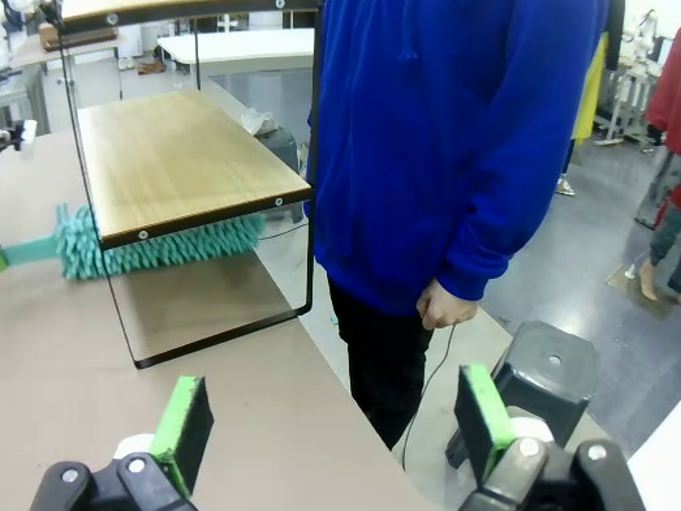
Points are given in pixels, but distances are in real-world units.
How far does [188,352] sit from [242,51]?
5.296 feet

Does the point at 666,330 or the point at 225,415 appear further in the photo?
the point at 666,330

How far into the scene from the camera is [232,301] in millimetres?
547

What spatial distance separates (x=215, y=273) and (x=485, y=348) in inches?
52.15

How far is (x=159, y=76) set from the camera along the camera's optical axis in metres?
4.552

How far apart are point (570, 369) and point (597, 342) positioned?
76.8cm

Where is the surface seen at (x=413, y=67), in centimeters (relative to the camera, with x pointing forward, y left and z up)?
(49.5, -8.4, 21.1)

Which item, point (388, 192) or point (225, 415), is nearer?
point (225, 415)

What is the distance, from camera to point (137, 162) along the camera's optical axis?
0.473 m

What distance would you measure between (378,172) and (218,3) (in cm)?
33.6

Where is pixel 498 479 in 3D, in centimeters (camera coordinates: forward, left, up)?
(9.0, -3.5, -4.8)

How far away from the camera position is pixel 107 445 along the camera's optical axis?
36.8 cm

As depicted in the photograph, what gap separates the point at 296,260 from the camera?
2.027 metres

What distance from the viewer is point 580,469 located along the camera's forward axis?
0.296ft

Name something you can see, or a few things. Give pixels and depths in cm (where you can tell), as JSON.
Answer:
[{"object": "shelf", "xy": [184, 162], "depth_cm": 47.8}, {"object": "blue hoodie", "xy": [456, 104], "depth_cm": 49.3}, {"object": "duster", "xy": [158, 249]}]

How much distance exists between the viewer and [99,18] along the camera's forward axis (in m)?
0.261

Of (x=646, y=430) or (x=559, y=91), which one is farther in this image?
(x=646, y=430)

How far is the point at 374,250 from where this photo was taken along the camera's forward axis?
2.165 feet
